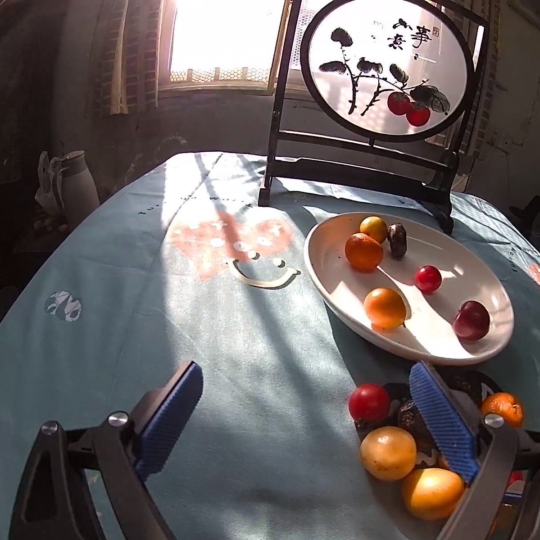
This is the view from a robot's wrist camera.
<question>Width of the orange at column 364, row 252 please. (Unit: inches) Roughly is fine. Digits only.</question>
<answer>2</answer>
<question>How much distance lies between the white plate at column 426, row 338 and the orange at column 364, row 252, point to point in inches? Roughly is fine. Digits only.</question>
<answer>4</answer>
